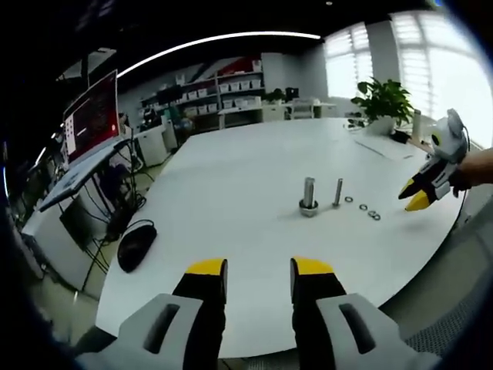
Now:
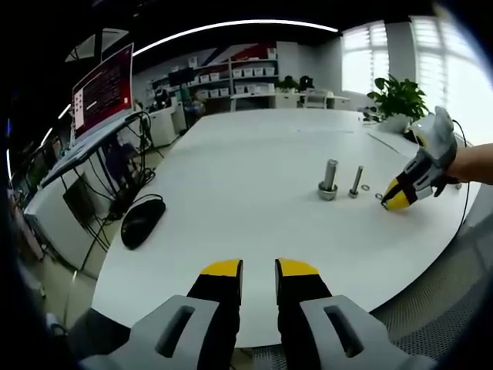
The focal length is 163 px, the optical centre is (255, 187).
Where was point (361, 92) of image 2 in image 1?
[347, 96]
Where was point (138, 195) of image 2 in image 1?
[131, 220]
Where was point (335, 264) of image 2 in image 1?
hidden
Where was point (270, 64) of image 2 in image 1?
[256, 76]
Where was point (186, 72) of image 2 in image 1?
[174, 90]
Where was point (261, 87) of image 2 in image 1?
[248, 101]
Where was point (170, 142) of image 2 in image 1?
[162, 161]
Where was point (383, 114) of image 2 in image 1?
[368, 118]
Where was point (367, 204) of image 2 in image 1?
[351, 216]
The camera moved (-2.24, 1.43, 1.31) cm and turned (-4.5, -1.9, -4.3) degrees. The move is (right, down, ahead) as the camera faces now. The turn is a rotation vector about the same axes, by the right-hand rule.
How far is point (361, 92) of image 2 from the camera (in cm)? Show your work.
In image 1: (347, 96)
Lens distortion: too large to triangulate
Depth by eye ≈ 265.9 cm
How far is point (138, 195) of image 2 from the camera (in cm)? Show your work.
In image 1: (131, 220)
Lens distortion: too large to triangulate
Depth by eye ≈ 31.8 cm
